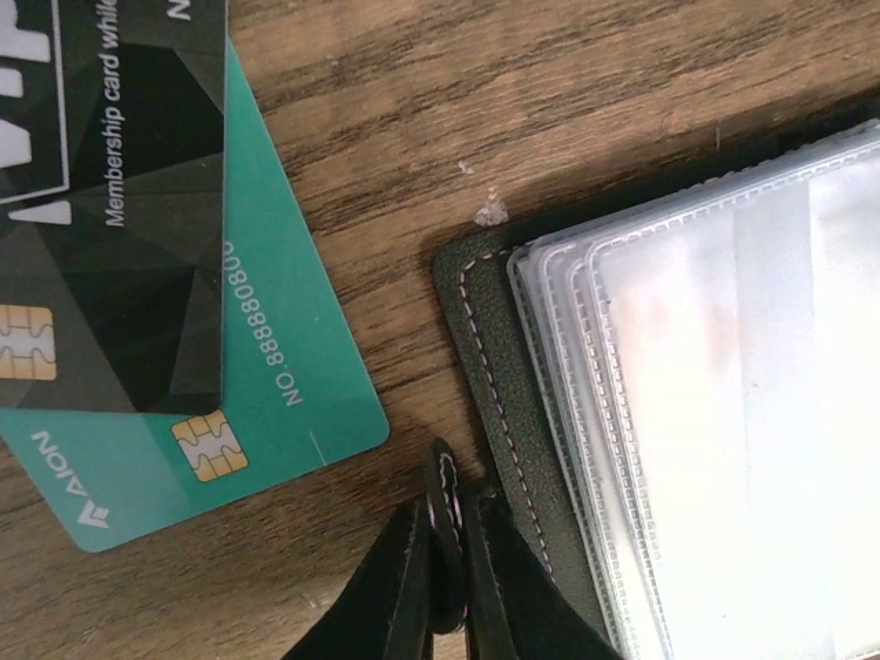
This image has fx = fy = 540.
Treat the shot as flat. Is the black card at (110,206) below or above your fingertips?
Above

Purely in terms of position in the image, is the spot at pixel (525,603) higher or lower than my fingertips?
Lower

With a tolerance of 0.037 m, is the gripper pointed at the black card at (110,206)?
No

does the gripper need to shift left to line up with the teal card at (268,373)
Yes

